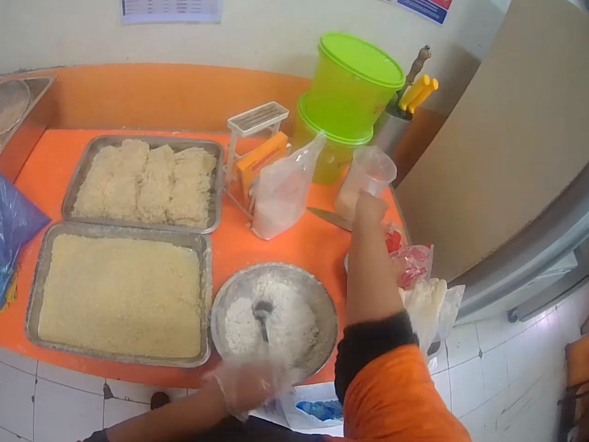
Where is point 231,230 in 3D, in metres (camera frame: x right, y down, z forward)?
(-0.147, 0.023, 0.651)

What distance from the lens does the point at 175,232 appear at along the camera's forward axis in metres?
0.549

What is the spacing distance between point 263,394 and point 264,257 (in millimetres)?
348

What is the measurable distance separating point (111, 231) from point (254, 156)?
0.341 metres

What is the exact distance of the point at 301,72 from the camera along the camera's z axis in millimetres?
809

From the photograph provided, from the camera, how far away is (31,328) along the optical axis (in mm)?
337

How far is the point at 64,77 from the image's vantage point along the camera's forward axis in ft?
1.999

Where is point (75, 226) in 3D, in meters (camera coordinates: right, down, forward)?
(-0.462, 0.020, 0.474)

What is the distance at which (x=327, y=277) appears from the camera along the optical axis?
0.659 metres

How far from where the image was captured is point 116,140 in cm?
62.8

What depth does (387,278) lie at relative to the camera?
0.414m

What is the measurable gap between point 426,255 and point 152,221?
1.996 feet

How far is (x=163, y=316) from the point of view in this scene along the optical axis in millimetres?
462

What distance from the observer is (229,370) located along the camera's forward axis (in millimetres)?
344

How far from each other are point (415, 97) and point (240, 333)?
69.4 centimetres

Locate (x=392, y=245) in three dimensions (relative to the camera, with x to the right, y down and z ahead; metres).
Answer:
(0.218, 0.056, 0.601)
